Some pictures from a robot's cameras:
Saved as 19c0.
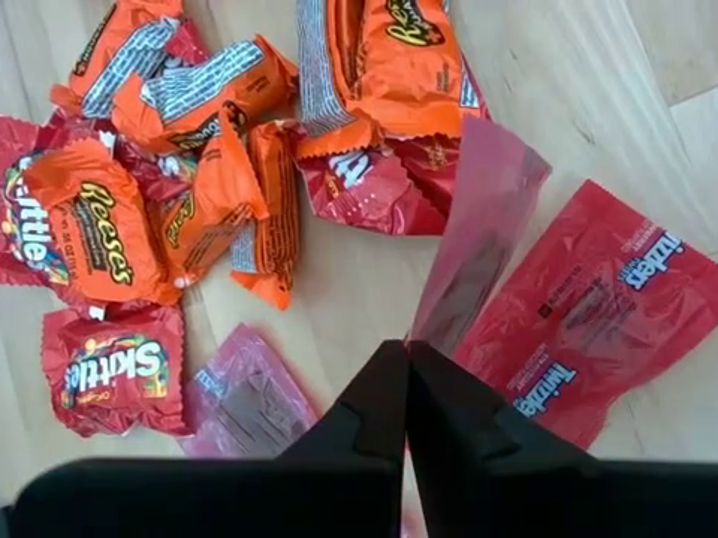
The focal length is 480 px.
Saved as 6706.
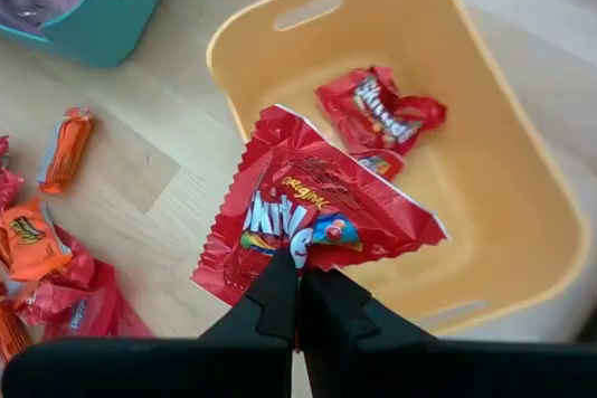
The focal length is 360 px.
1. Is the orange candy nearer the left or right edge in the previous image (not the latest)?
left
